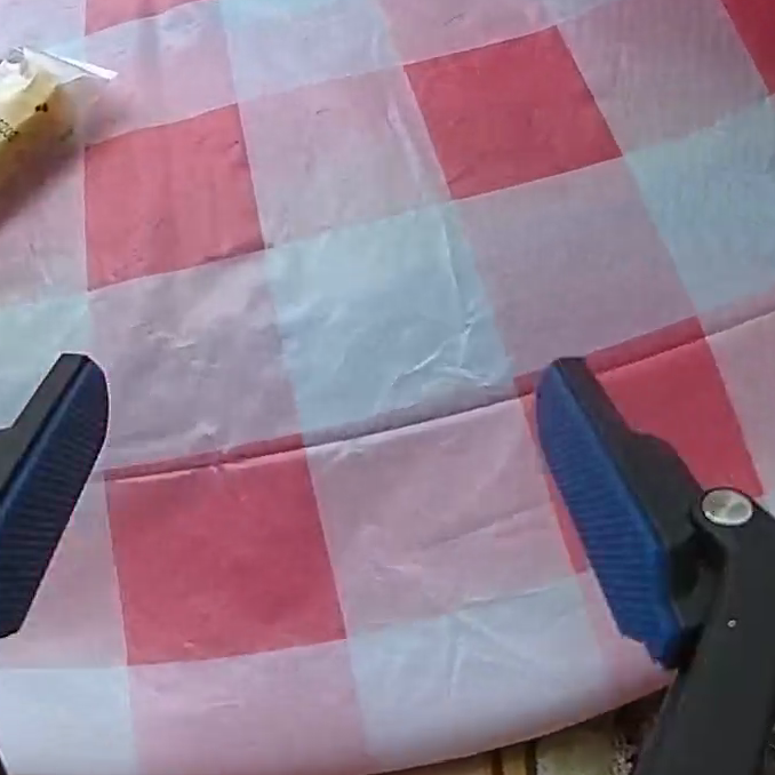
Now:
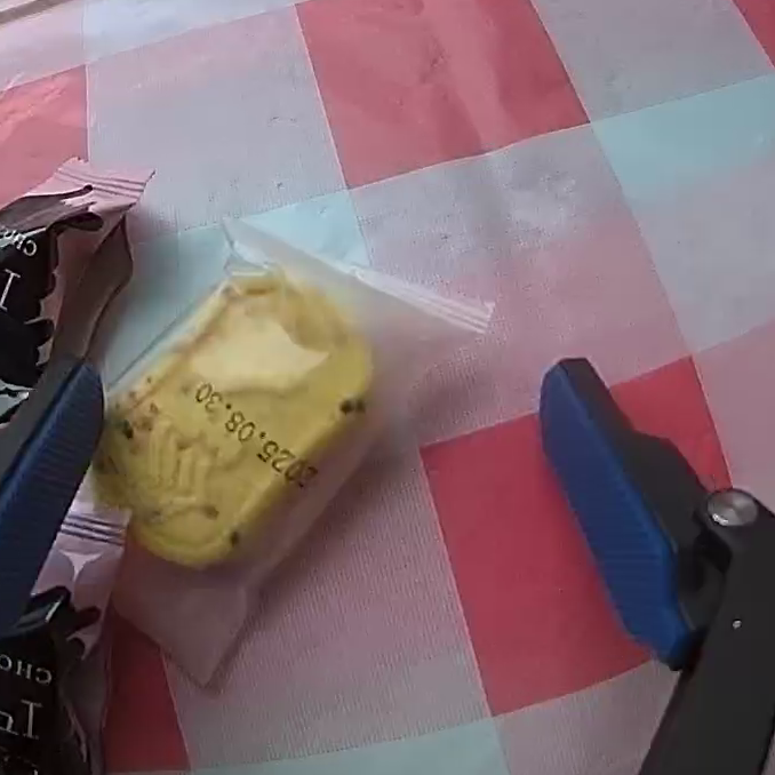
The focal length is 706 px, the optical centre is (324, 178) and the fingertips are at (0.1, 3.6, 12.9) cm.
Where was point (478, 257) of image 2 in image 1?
[135, 59]
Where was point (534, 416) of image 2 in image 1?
[142, 130]
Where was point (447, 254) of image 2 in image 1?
[121, 59]
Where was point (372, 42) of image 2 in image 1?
out of view
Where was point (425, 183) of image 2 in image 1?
[123, 29]
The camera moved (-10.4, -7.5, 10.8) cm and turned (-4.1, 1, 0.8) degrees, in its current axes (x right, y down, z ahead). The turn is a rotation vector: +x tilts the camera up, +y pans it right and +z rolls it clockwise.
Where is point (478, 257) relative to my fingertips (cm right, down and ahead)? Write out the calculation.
In image 1: (135, 59)
Lens distortion: small
Corrected for the turn = (135, 59) rotated by (4.1, -1, -0.8) degrees = (117, 8)
Disparity in x = 117 - 478 = -361 px
Pixels from centre = 117 - 324 = -207 px
Depth = (focal length · move right - pixels from centre · move ahead) / disparity = (706 · (-10.4) - (-207) · 10.8) / (-361) = (-7342.4 - (-2235.6)) / (-361) = -5106.8 / (-361) = 14.1 cm
Right of the camera = (x - centre x) · depth / focal length = (478 - 324) · 14.1 / 706 = 3.1 cm
Down from the camera = (y - centre y) · depth / focal length = (257 - 178) · 14.1 / 706 = 1.6 cm
From the fingertips = (right, down, depth) - fingertips = (3.1, 1.6, 14.1) - (0.1, 3.6, 12.9) = (3.0, -2.0, 1.2) cm
If I closed now, would that point be between the fingertips? no
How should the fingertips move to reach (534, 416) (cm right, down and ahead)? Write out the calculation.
In image 1: (142, 130)
Lens distortion: large, but it mostly cancels out here
Corrected for the turn = (142, 130) rotated by (4.1, -1, -0.8) degrees = (126, 81)
Disparity in x = 126 - 534 = -408 px
Pixels from centre = 126 - 324 = -198 px
Depth = (focal length · move right - pixels from centre · move ahead) / disparity = (706 · (-10.4) - (-198) · 10.8) / (-408) = (-7342.4 - (-2138.4)) / (-408) = -5204 / (-408) = 12.8 cm
Right of the camera ≈ 4.1 cm
Down from the camera ≈ 4.6 cm
From the fingertips = (right, down, depth) - fingertips = (4.1, 4.6, 12.8) - (0.1, 3.6, 12.9) = (4.0, 1.0, -0.1) cm
If I closed now, would that point be between the fingertips? maybe
